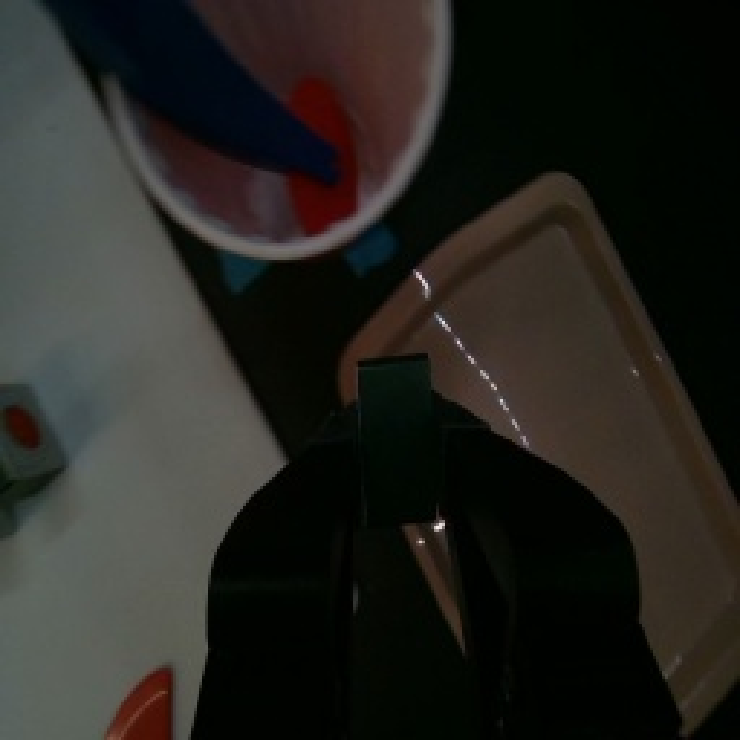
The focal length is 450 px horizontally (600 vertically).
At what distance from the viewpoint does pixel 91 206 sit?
0.743 ft

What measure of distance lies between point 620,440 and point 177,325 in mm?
232

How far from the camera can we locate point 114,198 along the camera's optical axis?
8.93 inches

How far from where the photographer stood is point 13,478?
191mm

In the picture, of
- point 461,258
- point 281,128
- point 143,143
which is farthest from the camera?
point 461,258

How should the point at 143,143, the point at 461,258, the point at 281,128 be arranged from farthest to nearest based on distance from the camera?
the point at 461,258 > the point at 281,128 > the point at 143,143

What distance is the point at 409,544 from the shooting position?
0.230m

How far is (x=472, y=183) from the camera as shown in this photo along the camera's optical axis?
0.233 metres

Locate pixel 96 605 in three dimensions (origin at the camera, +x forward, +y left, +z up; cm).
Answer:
(22.4, 13.8, -8.8)

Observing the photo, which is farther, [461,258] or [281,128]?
[461,258]

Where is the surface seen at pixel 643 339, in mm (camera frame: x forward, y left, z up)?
(229, -138, 12)

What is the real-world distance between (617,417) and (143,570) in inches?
9.82

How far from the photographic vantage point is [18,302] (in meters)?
0.224

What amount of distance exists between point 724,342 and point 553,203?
0.109 metres

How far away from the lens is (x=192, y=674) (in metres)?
0.224

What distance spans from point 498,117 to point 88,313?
0.732 feet

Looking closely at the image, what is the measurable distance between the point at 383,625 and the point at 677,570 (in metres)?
0.156

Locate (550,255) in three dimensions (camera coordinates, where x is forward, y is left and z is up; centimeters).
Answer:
(23.4, -9.2, 4.5)

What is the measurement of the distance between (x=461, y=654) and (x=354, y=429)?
0.511ft

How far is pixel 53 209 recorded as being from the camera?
226mm

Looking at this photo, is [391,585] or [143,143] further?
[391,585]

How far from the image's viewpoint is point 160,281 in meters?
0.227
